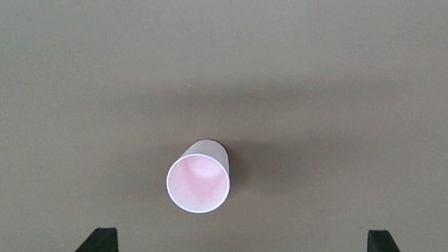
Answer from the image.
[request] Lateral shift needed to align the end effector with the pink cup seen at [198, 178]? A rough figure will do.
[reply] Best guess: 9 centimeters to the left.
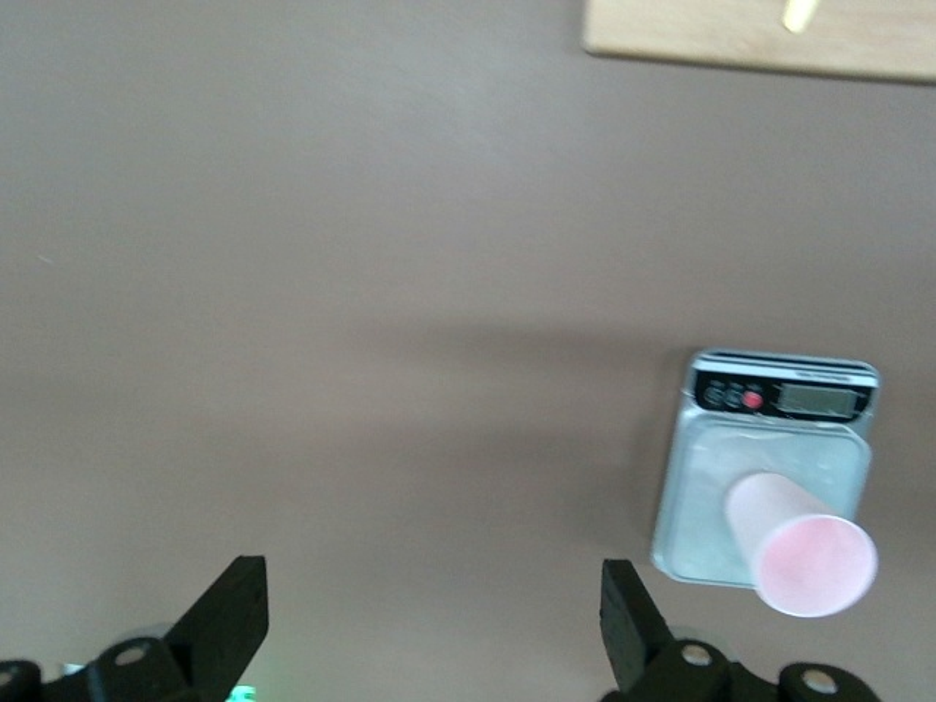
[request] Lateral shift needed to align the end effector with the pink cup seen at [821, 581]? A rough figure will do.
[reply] Best guess: 24 centimeters to the right.
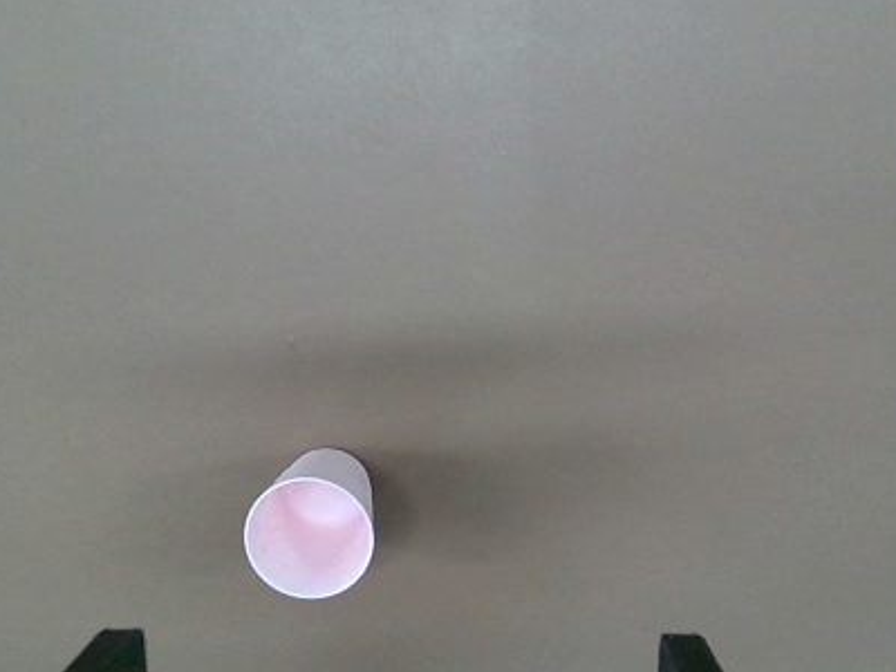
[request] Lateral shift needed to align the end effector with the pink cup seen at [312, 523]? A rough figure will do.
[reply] Best guess: 9 centimeters to the left.
